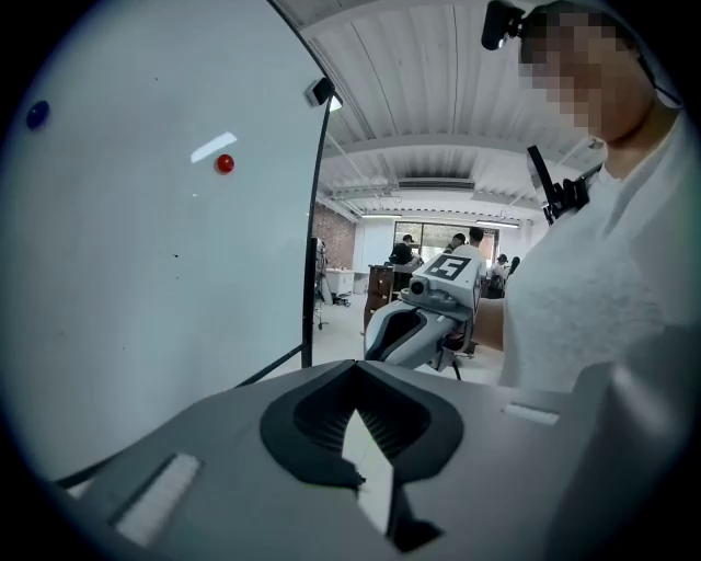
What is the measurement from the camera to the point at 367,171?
2.86 metres

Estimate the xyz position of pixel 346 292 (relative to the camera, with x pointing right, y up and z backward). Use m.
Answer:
(-0.155, -0.342, -4.313)

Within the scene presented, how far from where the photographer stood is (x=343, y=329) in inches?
97.66

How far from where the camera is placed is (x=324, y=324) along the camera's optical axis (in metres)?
2.58

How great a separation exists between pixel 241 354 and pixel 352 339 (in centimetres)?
208.1

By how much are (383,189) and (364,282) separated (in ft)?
8.05

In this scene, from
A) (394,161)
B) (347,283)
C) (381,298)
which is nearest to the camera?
(381,298)

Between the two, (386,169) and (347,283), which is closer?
(386,169)

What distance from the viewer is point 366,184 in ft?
10.84

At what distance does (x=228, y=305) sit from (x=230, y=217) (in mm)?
141

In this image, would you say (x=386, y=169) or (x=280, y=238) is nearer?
(x=280, y=238)

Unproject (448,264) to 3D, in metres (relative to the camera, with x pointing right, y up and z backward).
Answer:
(0.129, 0.019, -0.204)

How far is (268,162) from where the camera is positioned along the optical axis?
0.26 m

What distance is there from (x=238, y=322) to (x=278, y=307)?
0.344 feet

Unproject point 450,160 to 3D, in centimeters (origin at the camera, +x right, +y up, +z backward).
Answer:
(157.8, 191.1, -209.3)

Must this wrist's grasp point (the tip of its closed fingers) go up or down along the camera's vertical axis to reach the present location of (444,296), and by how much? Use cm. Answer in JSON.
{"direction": "up", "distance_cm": 3.3}

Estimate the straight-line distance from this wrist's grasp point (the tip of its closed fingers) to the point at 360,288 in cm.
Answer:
455.2

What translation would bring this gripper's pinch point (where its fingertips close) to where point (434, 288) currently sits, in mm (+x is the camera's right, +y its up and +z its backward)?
(95, 41, -85)

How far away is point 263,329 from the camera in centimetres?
30.6

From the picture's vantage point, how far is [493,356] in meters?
1.78

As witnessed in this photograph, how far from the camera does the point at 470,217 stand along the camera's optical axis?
371.5 cm

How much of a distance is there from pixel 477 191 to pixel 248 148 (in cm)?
420.8

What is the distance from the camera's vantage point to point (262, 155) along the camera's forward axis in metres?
0.24

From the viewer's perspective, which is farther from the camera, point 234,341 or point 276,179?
point 276,179

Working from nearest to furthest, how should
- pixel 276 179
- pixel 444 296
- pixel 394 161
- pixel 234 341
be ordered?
pixel 444 296
pixel 234 341
pixel 276 179
pixel 394 161

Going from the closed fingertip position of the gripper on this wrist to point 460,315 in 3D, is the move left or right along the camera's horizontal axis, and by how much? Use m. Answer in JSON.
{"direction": "right", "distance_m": 0.116}

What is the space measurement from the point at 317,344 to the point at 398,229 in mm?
3611
